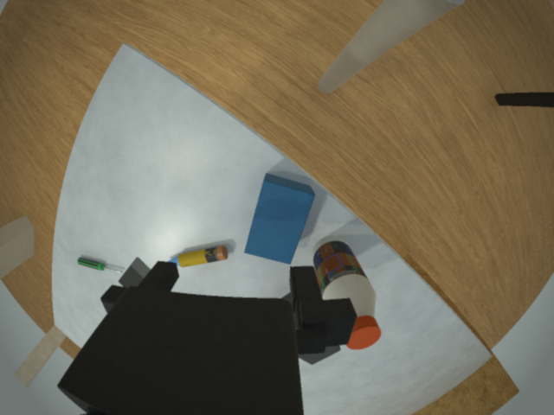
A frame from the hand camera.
Compute the depth of the screwdriver seen at (94, 264) in camera coordinates. Reply in plain English.
=> The camera is 0.289 m from the screwdriver seen at (94, 264).
Compute the depth of the bottle seen at (346, 284) in camera coordinates. Reply in plain English.
=> The camera is 0.184 m from the bottle seen at (346, 284).
Compute the depth of the block seen at (279, 219) in camera coordinates. Reply in plain English.
=> The camera is 0.227 m from the block seen at (279, 219).
Compute the depth of the card seen at (134, 273) in camera coordinates. Reply in plain English.
=> The camera is 0.302 m from the card seen at (134, 273).
Compute the depth of point (234, 233) in camera coordinates. Reply in plain English.
=> The camera is 0.277 m from point (234, 233).
